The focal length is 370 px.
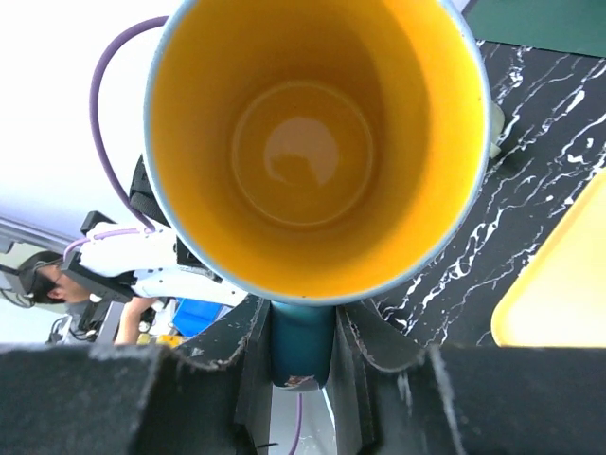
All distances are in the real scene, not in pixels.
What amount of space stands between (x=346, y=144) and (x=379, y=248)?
0.195ft

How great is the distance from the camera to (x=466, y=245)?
1.534 feet

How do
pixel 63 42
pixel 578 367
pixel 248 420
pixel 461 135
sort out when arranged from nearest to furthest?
1. pixel 578 367
2. pixel 248 420
3. pixel 461 135
4. pixel 63 42

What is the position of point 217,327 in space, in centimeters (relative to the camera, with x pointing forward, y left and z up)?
(8.9, 2.2, -2.3)

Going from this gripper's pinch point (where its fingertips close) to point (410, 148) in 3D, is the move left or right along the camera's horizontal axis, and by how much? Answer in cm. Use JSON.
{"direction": "right", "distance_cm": 3.7}

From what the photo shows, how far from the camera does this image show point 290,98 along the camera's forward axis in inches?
5.98

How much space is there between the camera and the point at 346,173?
0.524 feet

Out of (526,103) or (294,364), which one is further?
(526,103)

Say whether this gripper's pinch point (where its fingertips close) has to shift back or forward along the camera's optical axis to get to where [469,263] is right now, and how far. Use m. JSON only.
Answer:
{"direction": "forward", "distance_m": 0.304}

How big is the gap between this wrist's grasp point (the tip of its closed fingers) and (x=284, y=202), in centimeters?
3.5

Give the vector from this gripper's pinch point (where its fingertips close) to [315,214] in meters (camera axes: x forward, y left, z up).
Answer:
(0.012, -0.006, 0.027)

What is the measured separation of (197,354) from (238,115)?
0.101 metres

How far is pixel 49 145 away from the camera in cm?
67.1

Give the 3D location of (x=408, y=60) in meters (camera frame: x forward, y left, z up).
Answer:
(0.107, -0.030, 0.050)

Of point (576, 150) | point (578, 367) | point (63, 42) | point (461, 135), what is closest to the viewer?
point (578, 367)

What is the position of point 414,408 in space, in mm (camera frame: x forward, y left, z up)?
(42, -12, -20)

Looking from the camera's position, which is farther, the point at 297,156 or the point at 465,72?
the point at 297,156

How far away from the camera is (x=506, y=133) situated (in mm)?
482

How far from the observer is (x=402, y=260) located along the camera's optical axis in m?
0.101

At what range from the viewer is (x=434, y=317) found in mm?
466

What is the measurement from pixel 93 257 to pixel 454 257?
1.521 feet

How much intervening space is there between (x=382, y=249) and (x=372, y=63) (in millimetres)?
61

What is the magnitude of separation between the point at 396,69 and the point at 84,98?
69.9cm

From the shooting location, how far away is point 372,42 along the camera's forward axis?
0.111 meters

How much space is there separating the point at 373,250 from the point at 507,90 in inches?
19.99

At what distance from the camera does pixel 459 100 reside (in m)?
0.096
